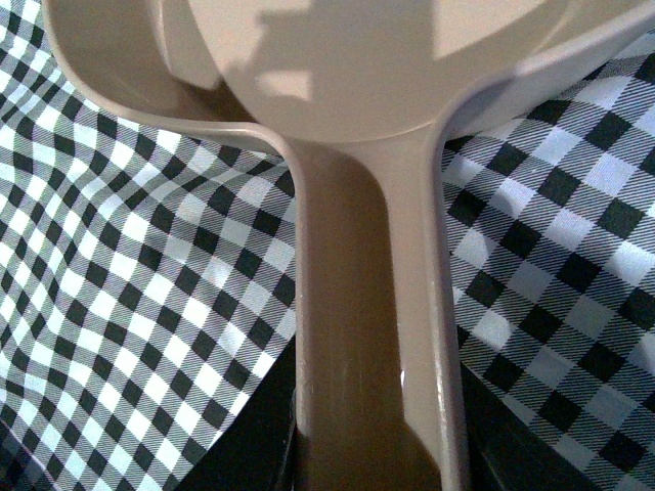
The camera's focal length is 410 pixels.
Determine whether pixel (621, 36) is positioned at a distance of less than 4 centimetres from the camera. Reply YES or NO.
NO
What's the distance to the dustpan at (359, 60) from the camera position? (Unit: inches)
roughly 6.1 inches
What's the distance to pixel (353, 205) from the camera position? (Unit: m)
roughly 0.096 metres
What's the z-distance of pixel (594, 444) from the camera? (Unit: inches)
roughly 5.0 inches
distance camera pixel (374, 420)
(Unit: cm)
roughly 8.2 centimetres
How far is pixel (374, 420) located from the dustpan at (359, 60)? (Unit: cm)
roughly 12.9 centimetres
